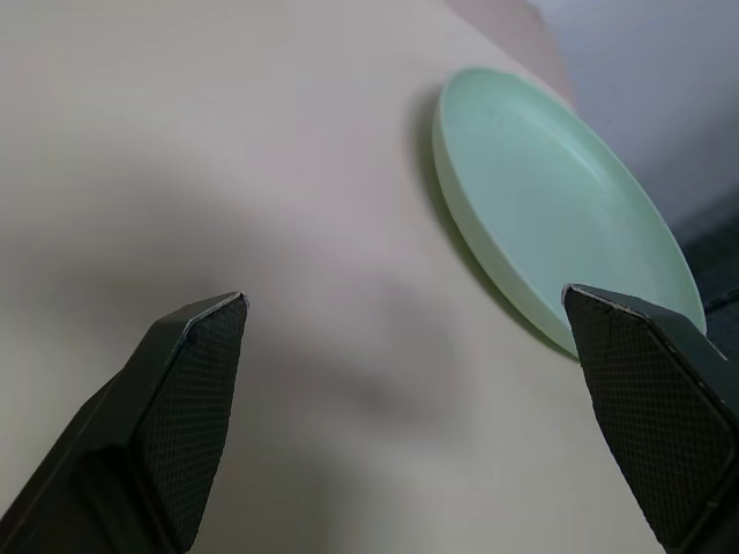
[request] If I'm looking through this camera, how far away is the spot at pixel column 162, row 330?
[reply] Roughly 73 mm.
[request] Which one is more in the foreground, the spot at pixel column 693, row 455 or the spot at pixel column 397, row 368?
[reply] The spot at pixel column 693, row 455.
[request] Tell me the distance from the viewpoint to the spot at pixel column 172, row 342.
[reply] Roughly 70 mm.
[request] What's the camera depth reading for the spot at pixel column 333, row 261?
[reply] Roughly 156 mm.
[request] Where along the depth axis is the spot at pixel column 377, row 317, counting from the camera?
[reply] Roughly 153 mm.
[request] what depth is the spot at pixel column 393, row 336 at
[reply] Roughly 152 mm.
